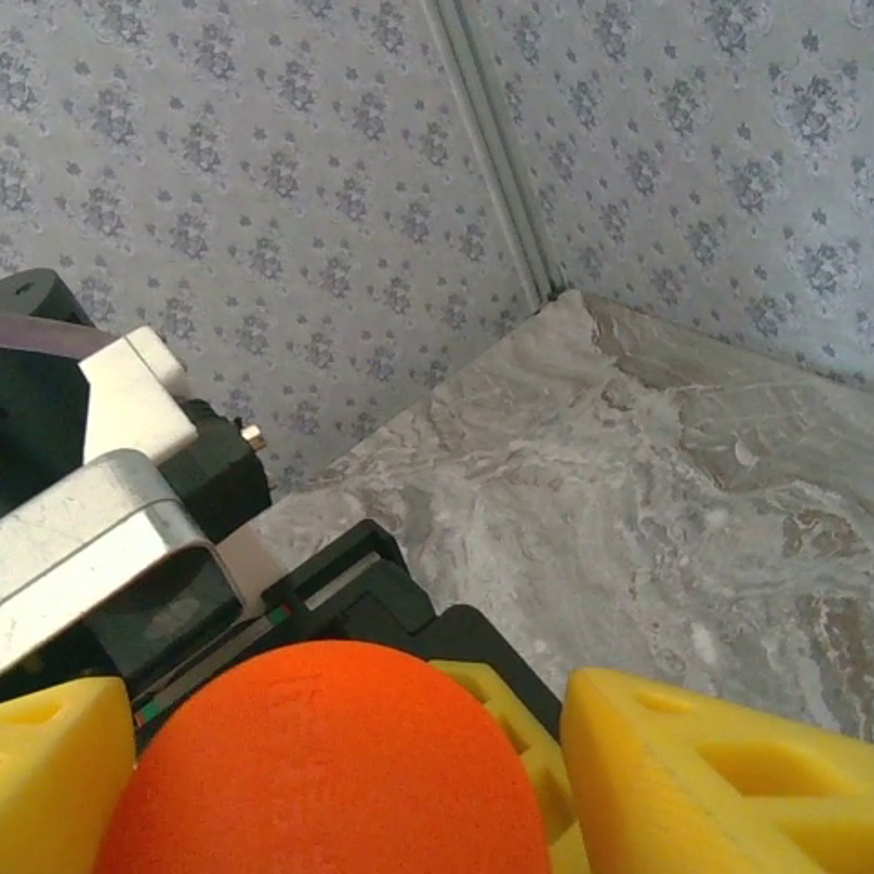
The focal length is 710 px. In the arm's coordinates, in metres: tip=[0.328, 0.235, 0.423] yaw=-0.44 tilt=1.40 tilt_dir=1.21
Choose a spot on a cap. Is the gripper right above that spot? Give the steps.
Cap: at (323, 774)
Going straight down, the gripper lands at: (347, 707)
Offset right in the picture ≈ 0.001 m
Offset up in the picture ≈ -0.014 m
Picture right, in the arm's axes = (cos(yaw), sin(yaw)) = (cos(-0.44), sin(-0.44)) = (0.905, -0.426)
Picture up, in the arm's axes = (-sin(yaw), cos(yaw)) = (0.426, 0.905)
Move = offset right · picture right + offset up · picture up = 0.001 · (0.905, -0.426) + (-0.014) · (0.426, 0.905) = (-0.005, -0.013) m
New position = tip + move = (0.328, 0.235) + (-0.005, -0.013) = (0.323, 0.222) m
Distance to move = √((-0.005)² + (-0.013)²) = 0.014 m
Lined up (within 0.02 m)? 0.014 < 0.02, so yes
